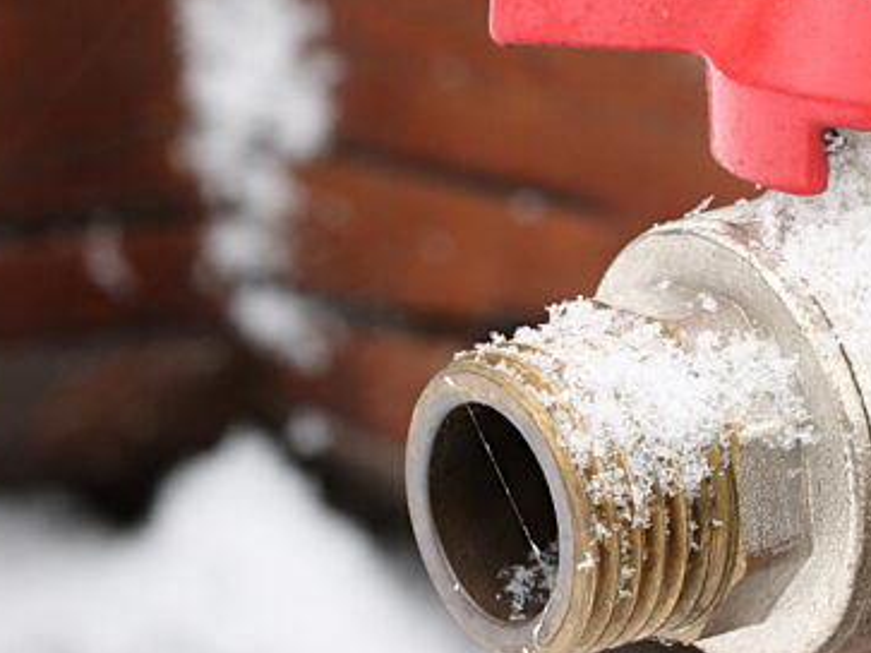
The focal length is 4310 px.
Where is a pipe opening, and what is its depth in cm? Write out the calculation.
Location: (495, 512)
Edges: (461, 404), (524, 622)
Size in pixels = sqrt((524 - 461)**2 + (622 - 404)**2) = 227 px
Physical size ~ 1.6 cm
Depth = focal length * physical size / size in pixels = 4310 * 1.6 / 227 = 30.4 cm
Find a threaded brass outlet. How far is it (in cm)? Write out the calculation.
Location: (560, 517)
Edges: (416, 423), (713, 610)
Size in pixels = sqrt((713 - 416)**2 + (610 - 423)**2) = 351 px
Physical size ~ 2.3 cm
Depth = focal length * physical size / size in pixels = 4310 * 2.3 / 351 = 28.2 cm
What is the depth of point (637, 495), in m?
0.282
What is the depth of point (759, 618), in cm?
29.9
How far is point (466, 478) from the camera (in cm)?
29.8
